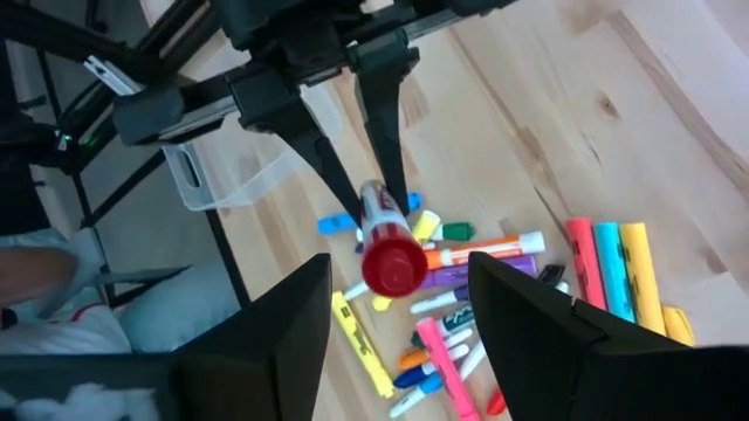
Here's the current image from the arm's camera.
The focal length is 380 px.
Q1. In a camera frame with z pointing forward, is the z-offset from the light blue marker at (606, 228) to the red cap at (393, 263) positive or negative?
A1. negative

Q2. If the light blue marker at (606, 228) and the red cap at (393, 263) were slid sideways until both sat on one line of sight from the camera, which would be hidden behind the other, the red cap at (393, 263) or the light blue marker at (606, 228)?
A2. the light blue marker

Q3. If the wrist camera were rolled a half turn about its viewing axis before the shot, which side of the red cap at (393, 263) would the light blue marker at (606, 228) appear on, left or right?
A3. left

